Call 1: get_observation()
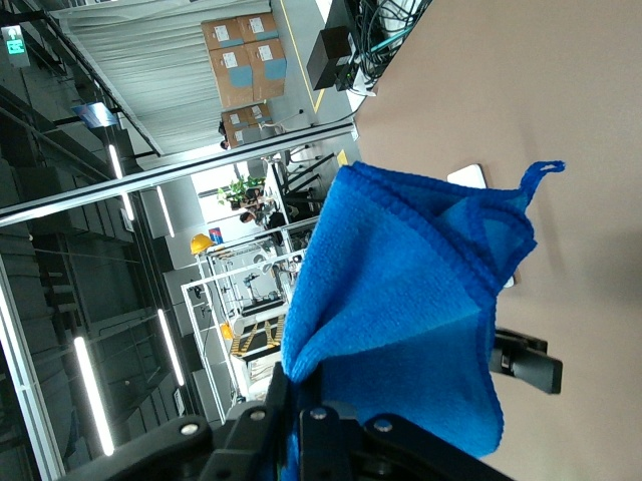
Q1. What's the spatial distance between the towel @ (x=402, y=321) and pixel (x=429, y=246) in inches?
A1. 1.2

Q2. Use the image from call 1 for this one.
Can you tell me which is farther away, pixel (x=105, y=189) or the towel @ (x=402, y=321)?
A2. pixel (x=105, y=189)

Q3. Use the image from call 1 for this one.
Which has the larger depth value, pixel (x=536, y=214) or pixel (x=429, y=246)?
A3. pixel (x=536, y=214)

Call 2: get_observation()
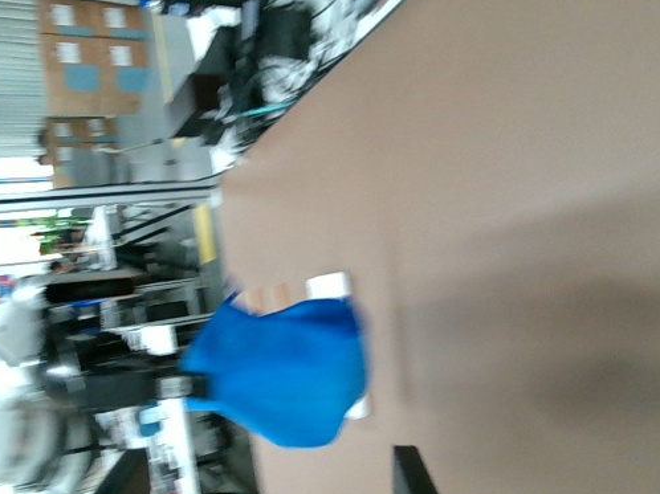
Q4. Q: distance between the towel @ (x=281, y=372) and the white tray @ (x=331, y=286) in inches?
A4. 18.4

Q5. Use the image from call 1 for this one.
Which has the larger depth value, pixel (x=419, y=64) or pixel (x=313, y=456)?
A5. pixel (x=419, y=64)

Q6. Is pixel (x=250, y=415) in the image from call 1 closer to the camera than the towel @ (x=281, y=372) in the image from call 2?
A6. Yes

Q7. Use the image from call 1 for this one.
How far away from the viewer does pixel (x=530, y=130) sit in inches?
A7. 23.1

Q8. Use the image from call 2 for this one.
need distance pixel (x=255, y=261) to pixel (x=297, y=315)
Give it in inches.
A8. 29.8

